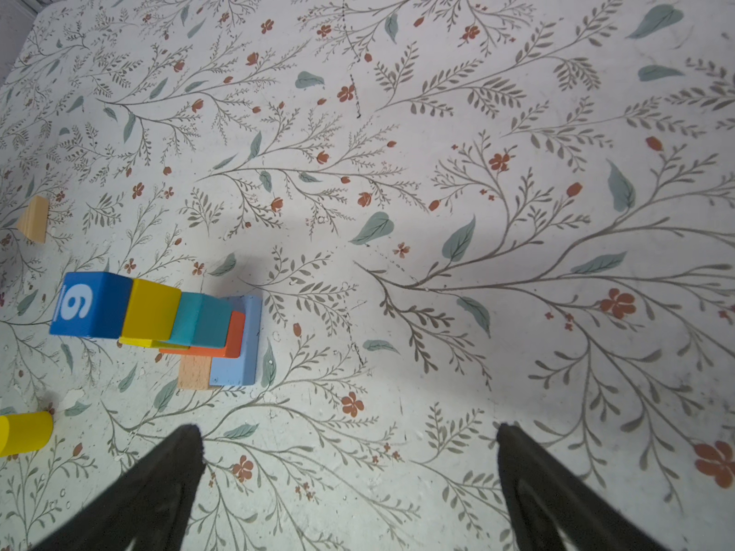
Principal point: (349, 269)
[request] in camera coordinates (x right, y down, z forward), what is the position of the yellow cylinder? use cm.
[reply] -27.2, 12.8, 25.4
